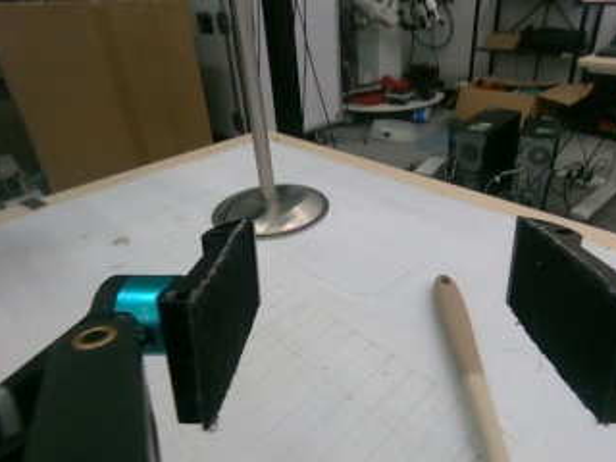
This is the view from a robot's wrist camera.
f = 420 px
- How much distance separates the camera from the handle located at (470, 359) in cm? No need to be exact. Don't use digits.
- Twenty-eight centimetres.
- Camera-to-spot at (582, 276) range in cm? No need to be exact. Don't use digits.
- Seven centimetres.
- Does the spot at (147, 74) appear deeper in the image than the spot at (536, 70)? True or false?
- False.
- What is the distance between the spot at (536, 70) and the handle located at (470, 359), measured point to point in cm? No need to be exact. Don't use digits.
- Three hundred forty-two centimetres.
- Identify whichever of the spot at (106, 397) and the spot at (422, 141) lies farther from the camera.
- The spot at (422, 141).
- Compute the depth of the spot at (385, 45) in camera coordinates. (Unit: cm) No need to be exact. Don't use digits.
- Three hundred three centimetres.
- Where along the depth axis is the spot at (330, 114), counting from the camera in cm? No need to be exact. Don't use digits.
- Two hundred eighty centimetres.
